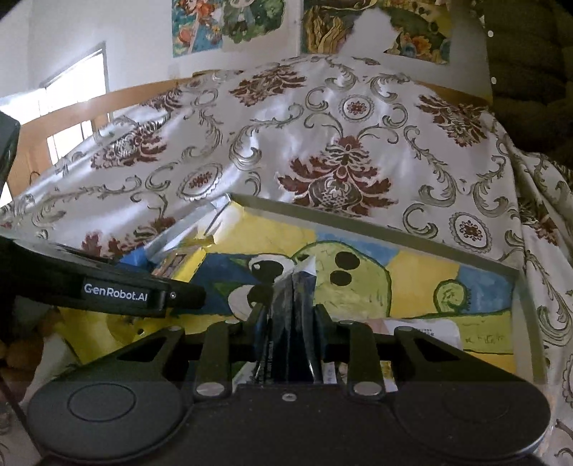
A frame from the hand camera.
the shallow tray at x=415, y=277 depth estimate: 234 millimeters.
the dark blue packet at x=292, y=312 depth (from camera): 129 millimeters.
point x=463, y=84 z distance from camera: 666 millimeters.
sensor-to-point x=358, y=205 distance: 358 millimeters.
